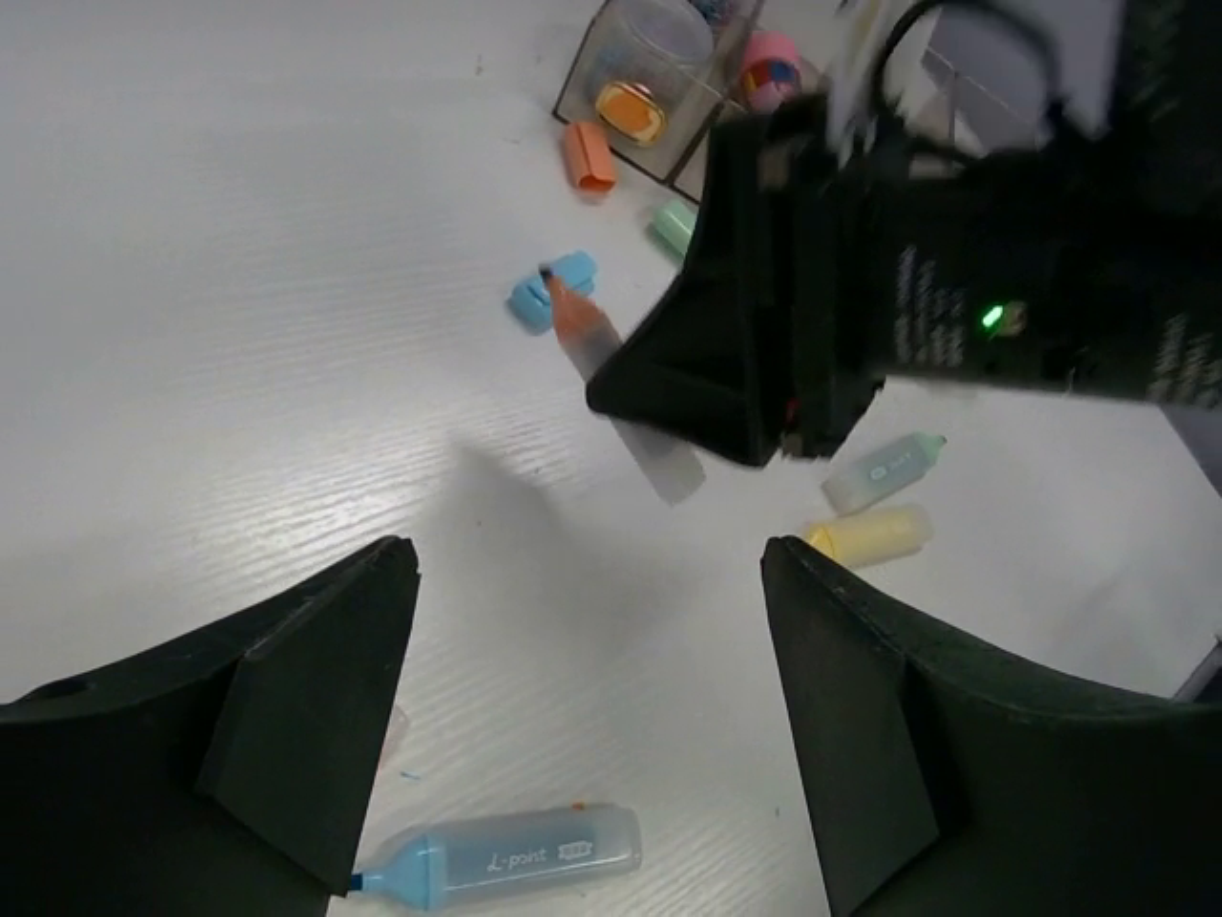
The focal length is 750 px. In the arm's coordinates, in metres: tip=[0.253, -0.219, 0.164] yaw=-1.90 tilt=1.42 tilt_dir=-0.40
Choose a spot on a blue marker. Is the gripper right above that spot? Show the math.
Blue marker: at (455, 864)
Spot straight below the gripper: (428, 702)
Error right in the picture ≈ 0.014 m
Error up in the picture ≈ -0.052 m
Picture right, in the arm's axes = (cos(yaw), sin(yaw)) = (cos(-1.90), sin(-1.90)) = (-0.323, -0.946)
Picture up, in the arm's axes = (-sin(yaw), cos(yaw)) = (0.946, -0.323)
Move = error right × picture right + error up × picture up = 0.014 × (-0.323, -0.946) + (-0.052) × (0.946, -0.323) = (-0.054, 0.004) m
New position = tip + move = (0.253, -0.219) + (-0.054, 0.004) = (0.199, -0.215) m
Length of the move = √((-0.054)² + 0.004²) = 0.054 m
Lined up (within 0.02 m)? 0.054 ≥ 0.02, so no
